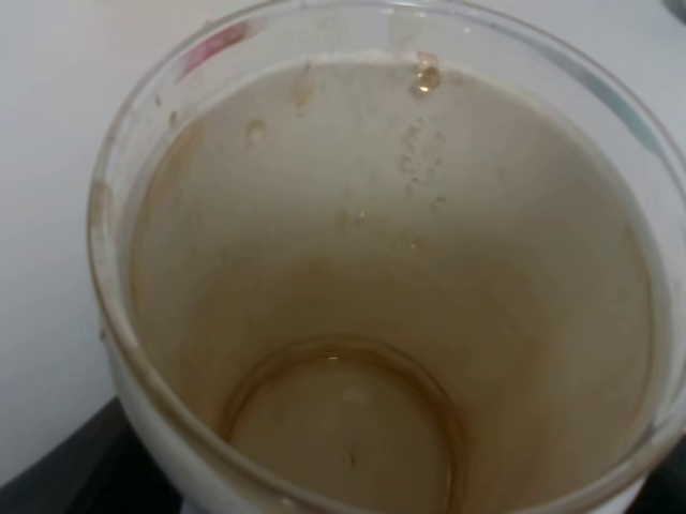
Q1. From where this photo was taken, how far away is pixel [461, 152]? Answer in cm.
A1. 13.7 cm

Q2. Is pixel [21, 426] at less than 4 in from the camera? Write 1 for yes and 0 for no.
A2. 0

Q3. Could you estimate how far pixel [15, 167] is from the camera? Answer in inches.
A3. 7.5 in

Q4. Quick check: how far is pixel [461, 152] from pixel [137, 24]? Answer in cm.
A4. 15.7 cm

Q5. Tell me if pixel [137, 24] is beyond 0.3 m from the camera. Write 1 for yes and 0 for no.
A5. 0

